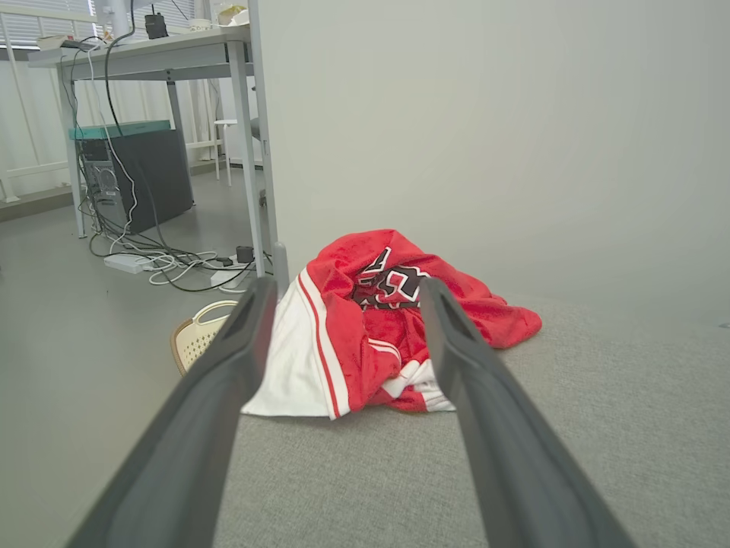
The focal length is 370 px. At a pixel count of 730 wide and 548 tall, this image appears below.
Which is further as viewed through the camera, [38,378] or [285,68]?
[38,378]

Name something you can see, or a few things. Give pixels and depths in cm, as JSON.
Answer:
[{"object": "metal-legged desk", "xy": [178, 58], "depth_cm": 103.3}, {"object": "dark computer tower", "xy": [140, 180], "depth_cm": 166.8}, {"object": "white power strip", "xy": [128, 263], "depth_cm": 141.0}]

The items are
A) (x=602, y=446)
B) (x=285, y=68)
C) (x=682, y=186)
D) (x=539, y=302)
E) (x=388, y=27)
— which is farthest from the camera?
(x=285, y=68)

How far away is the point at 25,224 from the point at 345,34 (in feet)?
7.363

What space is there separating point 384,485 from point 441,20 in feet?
2.341

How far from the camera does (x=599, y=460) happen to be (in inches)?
9.66

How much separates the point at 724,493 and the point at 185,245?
1.741 m

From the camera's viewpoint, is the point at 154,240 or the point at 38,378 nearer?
the point at 38,378

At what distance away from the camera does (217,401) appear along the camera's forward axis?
0.068 metres

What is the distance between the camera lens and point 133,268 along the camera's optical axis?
1.384 metres

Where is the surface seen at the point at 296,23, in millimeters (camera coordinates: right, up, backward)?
(-141, 514, -738)

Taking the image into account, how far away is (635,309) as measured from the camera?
686 mm

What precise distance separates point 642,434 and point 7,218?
289.0cm

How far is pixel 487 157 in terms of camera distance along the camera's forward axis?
2.278ft

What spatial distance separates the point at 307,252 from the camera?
3.162 feet

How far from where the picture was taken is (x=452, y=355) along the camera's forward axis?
0.079m

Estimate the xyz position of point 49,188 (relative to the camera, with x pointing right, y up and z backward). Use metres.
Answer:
(-1.958, 0.530, -2.193)

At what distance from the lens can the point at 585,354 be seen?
0.347 meters
